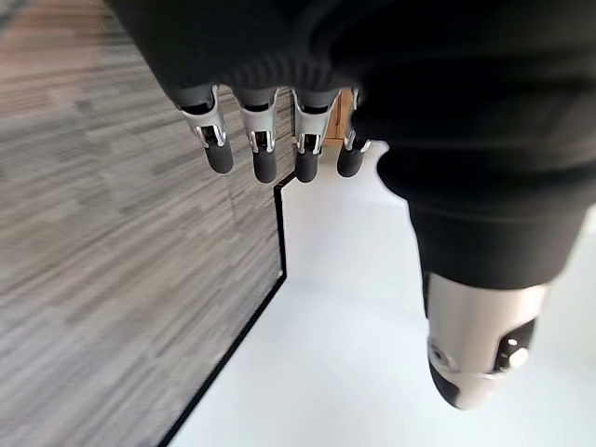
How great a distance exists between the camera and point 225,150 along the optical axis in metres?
0.154

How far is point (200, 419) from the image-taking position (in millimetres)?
1120

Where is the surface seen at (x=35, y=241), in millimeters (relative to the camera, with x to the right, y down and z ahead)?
(-520, 3, 565)

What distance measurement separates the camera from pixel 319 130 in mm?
145

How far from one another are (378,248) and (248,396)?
2.809ft

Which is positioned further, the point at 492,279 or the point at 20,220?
the point at 20,220

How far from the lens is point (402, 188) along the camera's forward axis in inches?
2.63

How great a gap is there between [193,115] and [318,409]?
1.235 metres

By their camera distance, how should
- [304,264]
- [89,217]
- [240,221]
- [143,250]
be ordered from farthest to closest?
[304,264] > [240,221] > [143,250] > [89,217]

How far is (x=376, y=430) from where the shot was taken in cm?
105.4

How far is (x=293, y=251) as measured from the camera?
164.6 cm

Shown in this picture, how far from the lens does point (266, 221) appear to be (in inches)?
57.31

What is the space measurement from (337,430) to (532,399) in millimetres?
751

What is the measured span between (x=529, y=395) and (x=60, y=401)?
151.6cm

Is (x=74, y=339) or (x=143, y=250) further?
(x=143, y=250)

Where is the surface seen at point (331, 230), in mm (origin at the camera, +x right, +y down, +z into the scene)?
(138, -49, 1464)

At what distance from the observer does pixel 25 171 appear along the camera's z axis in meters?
0.526

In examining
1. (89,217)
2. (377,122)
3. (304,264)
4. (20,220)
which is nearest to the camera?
(377,122)

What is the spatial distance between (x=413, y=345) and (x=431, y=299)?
1.416 m

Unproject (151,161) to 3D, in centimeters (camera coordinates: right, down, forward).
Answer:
(-40.7, -20.9, 77.7)

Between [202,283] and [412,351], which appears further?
[412,351]

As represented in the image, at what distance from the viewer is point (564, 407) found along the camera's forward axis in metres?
1.074

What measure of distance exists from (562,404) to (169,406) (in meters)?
1.447
